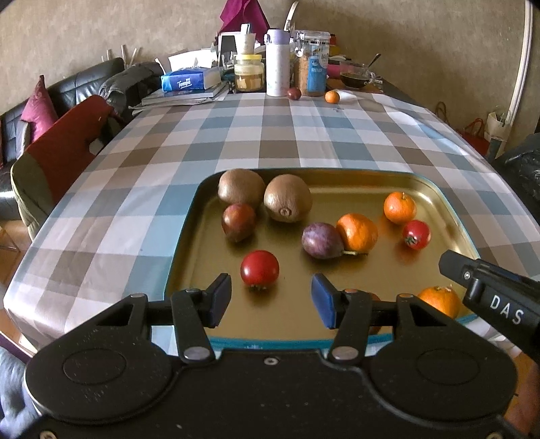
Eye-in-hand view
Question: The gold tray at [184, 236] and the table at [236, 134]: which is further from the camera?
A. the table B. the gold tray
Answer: A

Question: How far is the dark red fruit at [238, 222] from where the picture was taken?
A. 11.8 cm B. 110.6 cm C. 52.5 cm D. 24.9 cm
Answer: D

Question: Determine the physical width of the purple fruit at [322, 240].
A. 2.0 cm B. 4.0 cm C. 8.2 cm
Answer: B

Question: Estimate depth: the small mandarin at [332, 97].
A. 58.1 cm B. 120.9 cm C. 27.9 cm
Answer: A

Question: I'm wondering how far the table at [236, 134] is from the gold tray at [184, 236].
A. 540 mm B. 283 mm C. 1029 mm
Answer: B

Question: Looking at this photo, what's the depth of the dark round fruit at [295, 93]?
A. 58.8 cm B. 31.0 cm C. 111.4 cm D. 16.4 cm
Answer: A

